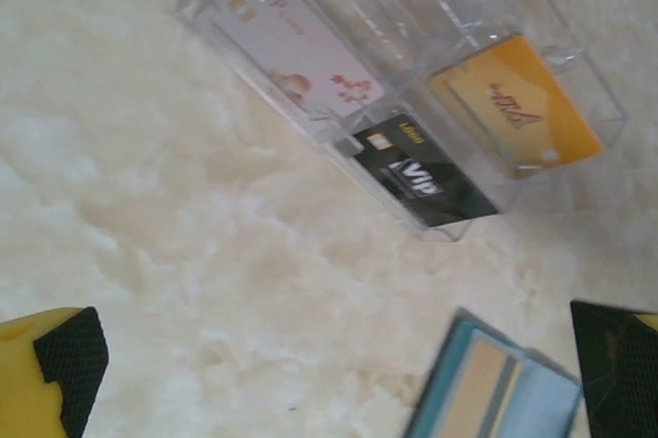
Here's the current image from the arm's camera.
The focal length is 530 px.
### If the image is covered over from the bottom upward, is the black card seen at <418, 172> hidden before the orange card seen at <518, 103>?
yes

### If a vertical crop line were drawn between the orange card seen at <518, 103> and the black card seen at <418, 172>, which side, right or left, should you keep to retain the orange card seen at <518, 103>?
right

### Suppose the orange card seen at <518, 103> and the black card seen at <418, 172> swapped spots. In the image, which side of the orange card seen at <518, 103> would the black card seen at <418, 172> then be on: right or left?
right

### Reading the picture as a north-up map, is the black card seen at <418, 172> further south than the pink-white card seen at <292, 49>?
yes

